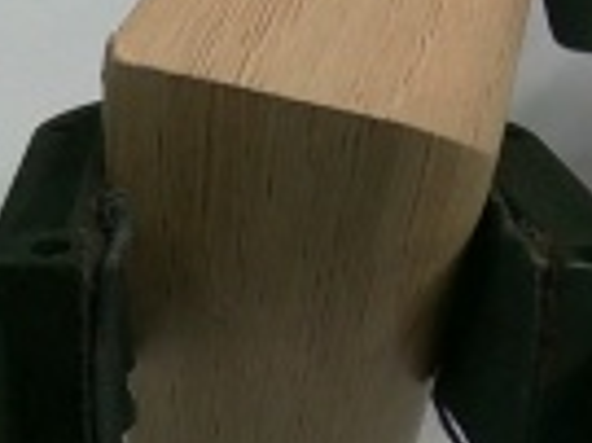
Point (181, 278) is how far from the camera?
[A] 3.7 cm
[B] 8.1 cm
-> [B] 8.1 cm
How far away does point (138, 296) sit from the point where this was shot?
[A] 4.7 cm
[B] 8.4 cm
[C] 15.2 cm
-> [B] 8.4 cm
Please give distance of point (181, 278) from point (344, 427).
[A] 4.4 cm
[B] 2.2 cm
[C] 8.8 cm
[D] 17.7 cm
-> [B] 2.2 cm
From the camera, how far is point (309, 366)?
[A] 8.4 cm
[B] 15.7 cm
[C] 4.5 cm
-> [A] 8.4 cm
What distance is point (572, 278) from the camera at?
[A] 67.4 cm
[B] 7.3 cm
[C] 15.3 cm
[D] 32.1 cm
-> [B] 7.3 cm
